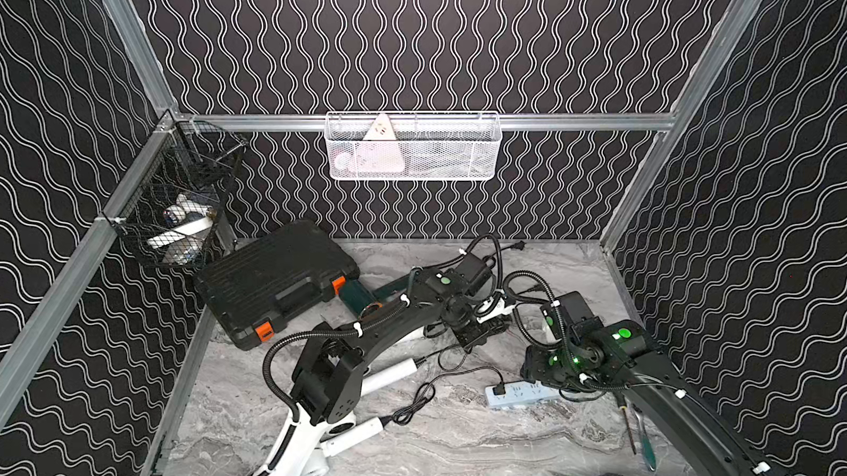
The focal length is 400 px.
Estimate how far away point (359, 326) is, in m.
0.561
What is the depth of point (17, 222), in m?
0.564
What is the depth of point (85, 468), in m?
0.704
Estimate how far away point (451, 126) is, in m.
0.935
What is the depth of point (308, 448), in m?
0.614
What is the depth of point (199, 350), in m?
1.035
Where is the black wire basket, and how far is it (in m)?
(169, 215), 0.852 m
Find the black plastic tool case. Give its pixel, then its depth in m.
(254, 289), 1.029 m
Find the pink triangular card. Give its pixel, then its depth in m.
(380, 148), 0.933 m
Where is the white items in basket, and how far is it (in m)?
(191, 222), 0.779 m
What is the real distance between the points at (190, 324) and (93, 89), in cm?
56.6
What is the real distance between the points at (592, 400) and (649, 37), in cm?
76.8
